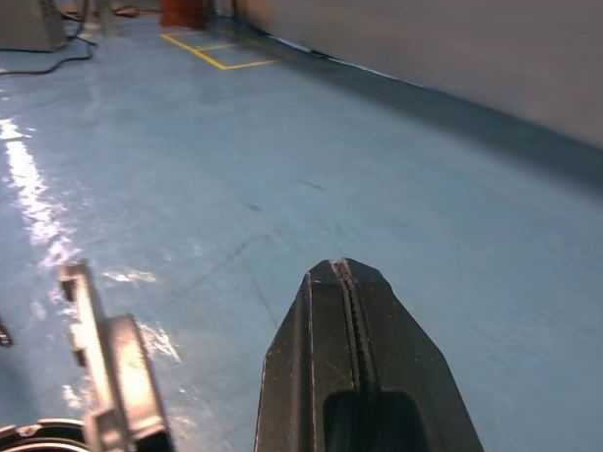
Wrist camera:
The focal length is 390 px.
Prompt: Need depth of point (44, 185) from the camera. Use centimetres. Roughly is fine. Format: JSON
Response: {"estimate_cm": 35}

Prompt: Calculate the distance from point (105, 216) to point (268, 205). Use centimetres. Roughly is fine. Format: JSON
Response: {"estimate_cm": 13}

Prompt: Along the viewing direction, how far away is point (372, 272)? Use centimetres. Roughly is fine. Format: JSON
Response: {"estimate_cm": 9}

